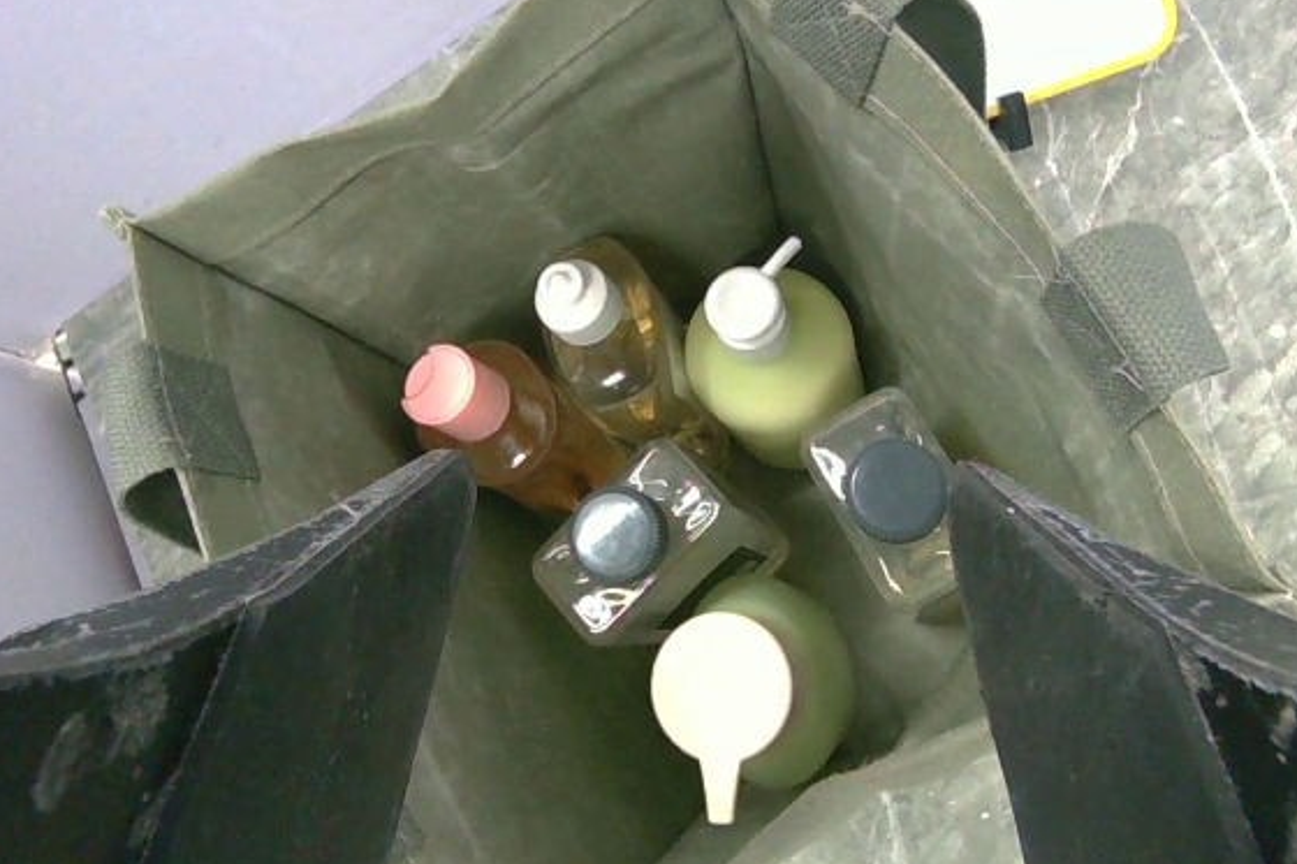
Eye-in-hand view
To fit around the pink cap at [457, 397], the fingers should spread 1.1 in.
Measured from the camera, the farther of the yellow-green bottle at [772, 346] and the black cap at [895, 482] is the yellow-green bottle.
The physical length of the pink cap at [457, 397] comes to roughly 1.6 in.
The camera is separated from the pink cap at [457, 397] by 13.2 in.
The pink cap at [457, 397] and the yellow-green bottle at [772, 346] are 4.9 in apart.
